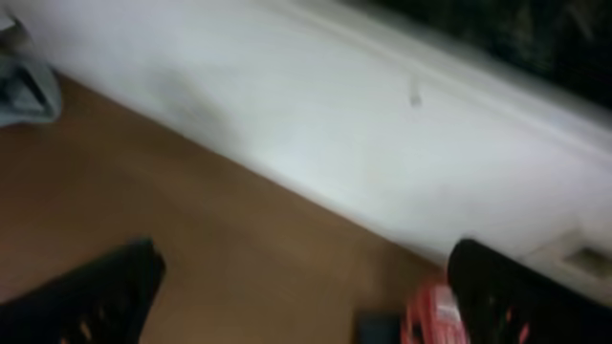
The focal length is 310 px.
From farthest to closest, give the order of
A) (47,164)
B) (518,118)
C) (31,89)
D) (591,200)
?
(31,89)
(47,164)
(591,200)
(518,118)

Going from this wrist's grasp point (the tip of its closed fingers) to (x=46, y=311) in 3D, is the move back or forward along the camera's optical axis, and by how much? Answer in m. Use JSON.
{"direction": "back", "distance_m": 0.035}

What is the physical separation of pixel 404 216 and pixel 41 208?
2.217ft

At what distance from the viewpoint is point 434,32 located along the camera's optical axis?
47.8cm

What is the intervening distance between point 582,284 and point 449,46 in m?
0.520

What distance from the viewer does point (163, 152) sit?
26.54 inches

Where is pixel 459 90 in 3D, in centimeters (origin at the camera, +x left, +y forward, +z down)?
(-22.3, 44.1, -11.5)

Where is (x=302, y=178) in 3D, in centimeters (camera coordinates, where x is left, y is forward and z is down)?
(0.1, 68.0, 1.6)

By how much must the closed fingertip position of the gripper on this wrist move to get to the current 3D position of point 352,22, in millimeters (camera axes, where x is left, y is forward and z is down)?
(-71, 351, -249)

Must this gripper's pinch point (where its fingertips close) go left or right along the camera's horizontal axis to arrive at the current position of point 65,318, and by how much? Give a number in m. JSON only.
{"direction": "left", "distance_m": 0.047}

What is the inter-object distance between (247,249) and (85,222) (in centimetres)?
28.6

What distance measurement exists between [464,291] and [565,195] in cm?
54.2

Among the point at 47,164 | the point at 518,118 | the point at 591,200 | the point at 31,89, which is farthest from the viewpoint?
the point at 31,89

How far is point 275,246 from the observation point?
61.1cm

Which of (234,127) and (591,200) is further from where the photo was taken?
(234,127)

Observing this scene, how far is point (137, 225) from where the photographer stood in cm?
56.1

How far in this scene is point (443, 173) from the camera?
54.1 centimetres

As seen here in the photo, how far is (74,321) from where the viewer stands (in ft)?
0.205

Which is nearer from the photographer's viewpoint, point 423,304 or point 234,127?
point 423,304

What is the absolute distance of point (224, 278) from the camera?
0.545m

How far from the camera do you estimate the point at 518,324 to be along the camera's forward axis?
70mm

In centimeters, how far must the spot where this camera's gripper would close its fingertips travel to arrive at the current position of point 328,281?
53.2

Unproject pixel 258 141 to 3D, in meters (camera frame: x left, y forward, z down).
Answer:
(0.093, 0.653, -0.061)

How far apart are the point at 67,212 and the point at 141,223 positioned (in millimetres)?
123

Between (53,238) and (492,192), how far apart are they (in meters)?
0.744

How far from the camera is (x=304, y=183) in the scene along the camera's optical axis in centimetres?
69.0

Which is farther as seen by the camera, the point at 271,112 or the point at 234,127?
the point at 234,127
